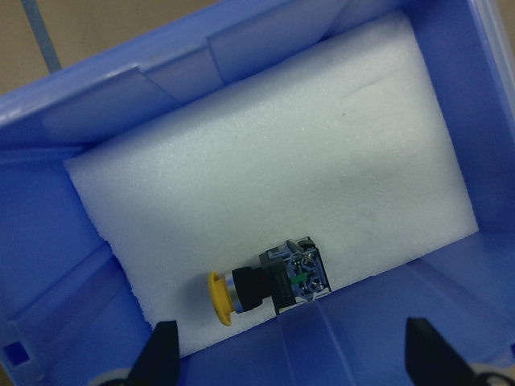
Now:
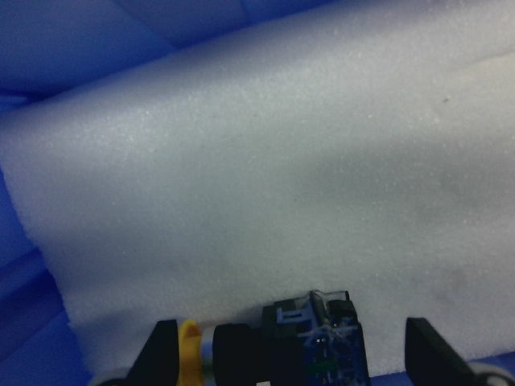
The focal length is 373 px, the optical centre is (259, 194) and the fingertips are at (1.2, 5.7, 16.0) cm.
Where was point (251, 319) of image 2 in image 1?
[252, 264]
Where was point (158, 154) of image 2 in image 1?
[180, 169]
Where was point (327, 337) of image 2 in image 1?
[300, 259]
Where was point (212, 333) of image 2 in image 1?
[231, 273]
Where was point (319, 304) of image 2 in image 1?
[292, 244]
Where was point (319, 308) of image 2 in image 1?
[292, 246]
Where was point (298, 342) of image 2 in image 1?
[284, 263]
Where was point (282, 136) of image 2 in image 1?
[253, 147]
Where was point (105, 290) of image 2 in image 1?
[155, 263]
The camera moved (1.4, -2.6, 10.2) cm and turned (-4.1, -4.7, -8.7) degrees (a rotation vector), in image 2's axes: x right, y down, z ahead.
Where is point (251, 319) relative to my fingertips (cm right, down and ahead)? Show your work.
In image 1: (252, 264)
Lens distortion: small
With the camera's turn undone = (252, 264) rotated by (4.1, 4.7, 8.7) degrees = (274, 237)
Disparity in y = 237 - 319 = -82 px
Pixels from centre = 237 - 194 = 43 px
Depth = (focal length × move down - pixels from centre × move ahead) / disparity = (373 × (-2.6) - 43 × 10.2) / (-82) = (-969.8 - 438.6) / (-82) = -1408.4 / (-82) = 17.2 cm
Right of the camera = (x - centre x) × depth / focal length = (251 - 259) × 17.2 / 373 = -0.4 cm
Down from the camera = (y - centre y) × depth / focal length = (319 - 194) × 17.2 / 373 = 5.8 cm
Offset = (right, down, depth) - fingertips = (-0.4, 5.8, 17.2) - (1.2, 5.7, 16.0) = (-1.6, 0.1, 1.2) cm
Between the fingers? maybe
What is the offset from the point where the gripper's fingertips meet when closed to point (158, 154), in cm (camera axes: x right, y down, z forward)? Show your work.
In image 1: (180, 169)
Lens distortion: small
With the camera's turn undone = (180, 169) rotated by (4.1, 4.7, 8.7) degrees = (218, 133)
Disparity in x = 218 - 158 = 60 px
Pixels from centre = 218 - 259 = -41 px
Depth = (focal length × move right - pixels from centre × move ahead) / disparity = (373 × 1.4 - (-41) × 10.2) / 60 = (522.2 - (-418.2)) / 60 = 940.4 / 60 = 15.7 cm
Right of the camera = (x - centre x) × depth / focal length = (158 - 259) × 15.7 / 373 = -4.3 cm
Down from the camera = (y - centre y) × depth / focal length = (154 - 194) × 15.7 / 373 = -1.7 cm
Offset = (right, down, depth) - fingertips = (-4.3, -1.7, 15.7) - (1.2, 5.7, 16.0) = (-5.5, -7.4, -0.3) cm
Between the fingers? no
